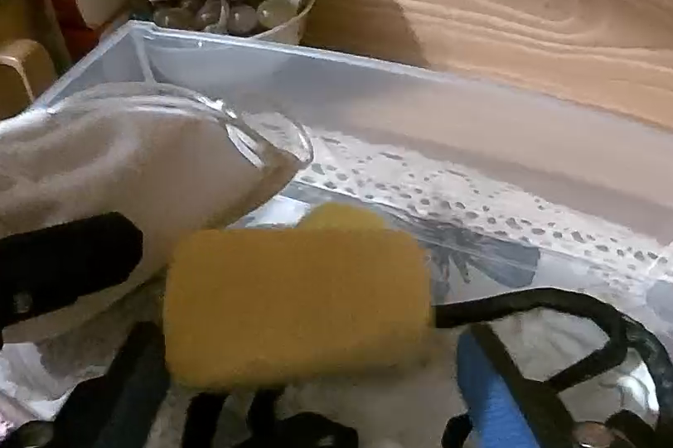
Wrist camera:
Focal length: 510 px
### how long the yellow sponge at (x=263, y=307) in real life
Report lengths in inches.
2.3 in

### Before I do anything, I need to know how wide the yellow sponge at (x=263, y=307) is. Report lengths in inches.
1.3 in

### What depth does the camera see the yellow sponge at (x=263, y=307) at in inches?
4.3 in

